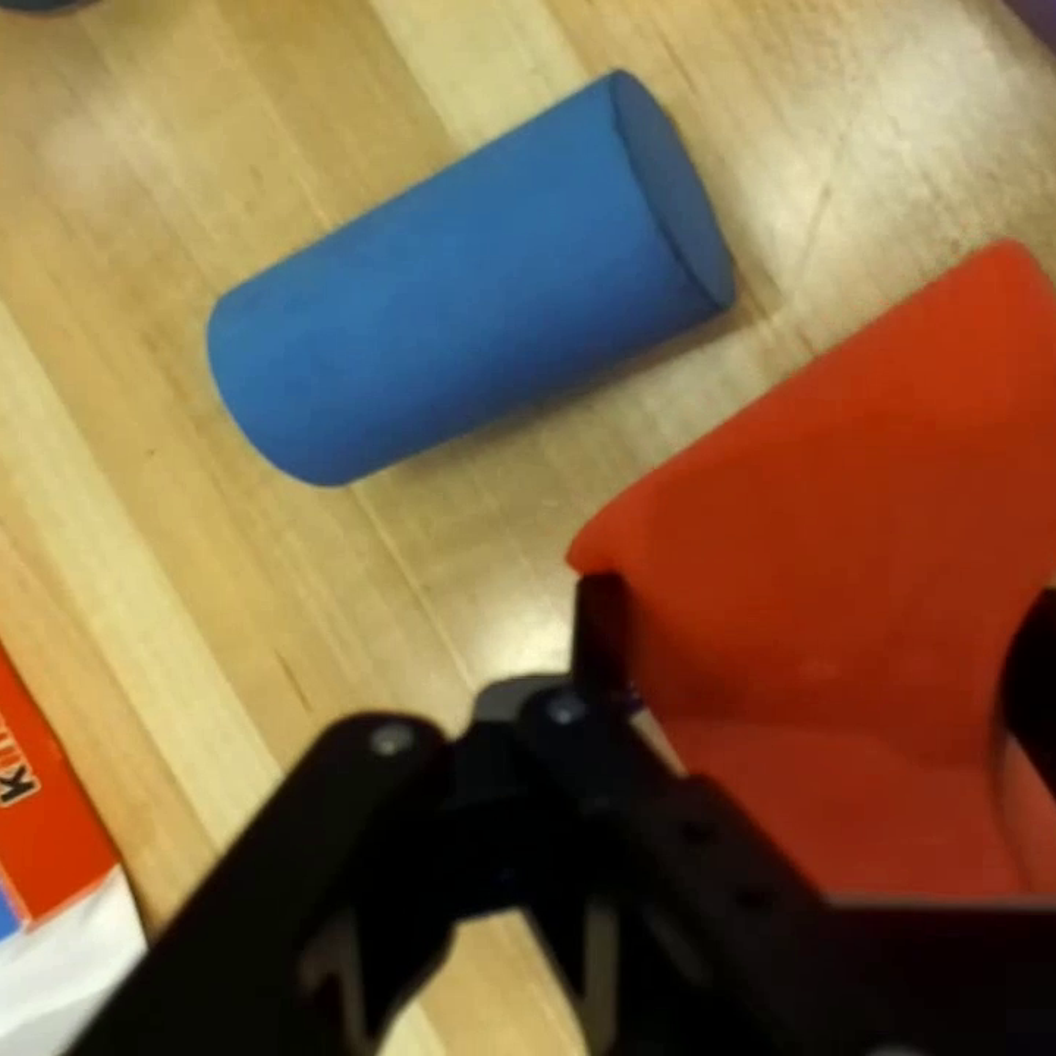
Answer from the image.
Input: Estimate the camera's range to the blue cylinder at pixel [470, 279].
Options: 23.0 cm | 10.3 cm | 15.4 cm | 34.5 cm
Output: 15.4 cm
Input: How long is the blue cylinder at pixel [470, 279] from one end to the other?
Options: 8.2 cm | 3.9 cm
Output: 8.2 cm
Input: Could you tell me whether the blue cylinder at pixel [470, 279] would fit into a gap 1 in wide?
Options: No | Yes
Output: No
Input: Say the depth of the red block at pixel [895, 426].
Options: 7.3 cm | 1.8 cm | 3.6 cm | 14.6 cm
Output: 14.6 cm
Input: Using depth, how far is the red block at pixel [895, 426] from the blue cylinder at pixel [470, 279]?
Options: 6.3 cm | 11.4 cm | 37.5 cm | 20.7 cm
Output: 6.3 cm
